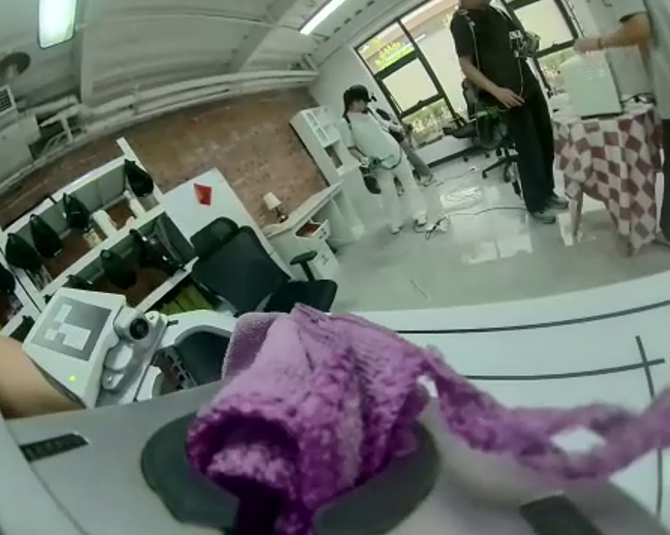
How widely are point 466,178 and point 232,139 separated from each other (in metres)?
3.205

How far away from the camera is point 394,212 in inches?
105.13

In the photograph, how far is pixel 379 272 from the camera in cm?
227.7

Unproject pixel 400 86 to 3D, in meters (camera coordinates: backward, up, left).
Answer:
(-3.701, 3.443, -1.387)

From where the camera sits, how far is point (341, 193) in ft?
10.368

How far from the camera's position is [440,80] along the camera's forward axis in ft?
10.974

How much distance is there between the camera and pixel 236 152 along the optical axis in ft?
8.444

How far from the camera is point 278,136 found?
3.197 metres

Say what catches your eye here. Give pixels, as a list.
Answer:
- bunched purple cloth [311,420]

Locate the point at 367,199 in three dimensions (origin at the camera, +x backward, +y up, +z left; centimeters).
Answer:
(-360.4, 109.1, -53.5)

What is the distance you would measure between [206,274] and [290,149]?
2787mm

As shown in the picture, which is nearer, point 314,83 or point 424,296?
point 424,296

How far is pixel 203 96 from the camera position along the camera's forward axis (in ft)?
6.712

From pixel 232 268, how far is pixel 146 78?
2.448 m

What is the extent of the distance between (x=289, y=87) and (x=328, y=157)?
1733 millimetres

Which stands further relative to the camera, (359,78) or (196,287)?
(359,78)

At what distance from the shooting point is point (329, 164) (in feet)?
11.924

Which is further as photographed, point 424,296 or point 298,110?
point 298,110
